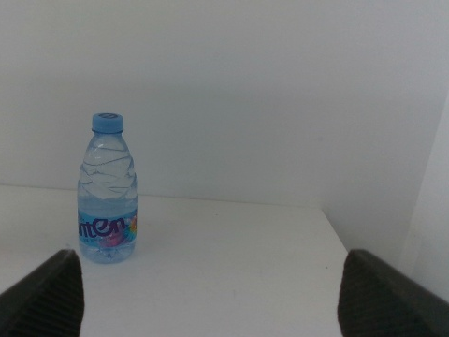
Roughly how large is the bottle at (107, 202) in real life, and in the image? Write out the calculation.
Physical span ≈ 16.4 cm
Edge pixels: (107, 113), (107, 262)
Apparent span = 262 - 113 = 149 px
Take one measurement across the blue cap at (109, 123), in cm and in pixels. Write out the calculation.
Physical span ≈ 2.9 cm
Edge pixels: (93, 123), (122, 123)
Apparent span = 122 - 93 = 29 px
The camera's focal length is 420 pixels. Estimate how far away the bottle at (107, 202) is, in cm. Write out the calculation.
Depth = focal length × physical span / apparent span = 420 × 16.4 / 149 = 46.2 cm
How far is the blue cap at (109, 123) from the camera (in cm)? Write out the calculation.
Depth = focal length × physical span / apparent span = 420 × 2.9 / 29 = 42.0 cm
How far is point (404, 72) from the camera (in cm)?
58.9
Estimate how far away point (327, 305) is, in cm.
43.8
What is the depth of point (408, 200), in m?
0.66
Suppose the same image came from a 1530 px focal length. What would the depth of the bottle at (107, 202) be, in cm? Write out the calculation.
Depth = focal length × physical span / apparent span = 1530 × 16.4 / 149 = 168.4 cm
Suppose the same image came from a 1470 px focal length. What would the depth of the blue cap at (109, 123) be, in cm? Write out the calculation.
Depth = focal length × physical span / apparent span = 1470 × 2.9 / 29 = 147.0 cm
